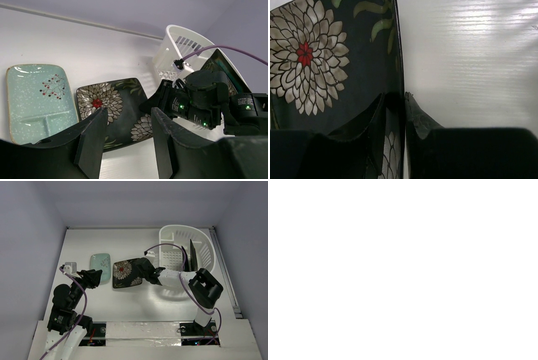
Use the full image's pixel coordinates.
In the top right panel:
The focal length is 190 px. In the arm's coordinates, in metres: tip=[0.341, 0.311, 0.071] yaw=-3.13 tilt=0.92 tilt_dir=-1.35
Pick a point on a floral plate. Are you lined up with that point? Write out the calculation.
Floral plate: at (323, 53)
Going straight down, the gripper lands at: (401, 95)
Offset right in the image ≈ -0.084 m
Offset up in the image ≈ 0.041 m
Image right, in the arm's axes = (cos(yaw), sin(yaw)) = (cos(-3.13), sin(-3.13)) = (-1.000, -0.012)
Image up, in the arm's axes = (-sin(yaw), cos(yaw)) = (0.012, -1.000)
Move = offset right * image right + offset up * image up = -0.084 * (-1.000, -0.012) + 0.041 * (0.012, -1.000) = (0.084, -0.040) m
Target = tip + move = (0.341, 0.311) + (0.084, -0.040) = (0.425, 0.271) m
Length of the move = sqrt(0.084^2 + (-0.040)^2) = 0.093 m
Lined up (within 0.02 m)? 0.093 >= 0.02, so no
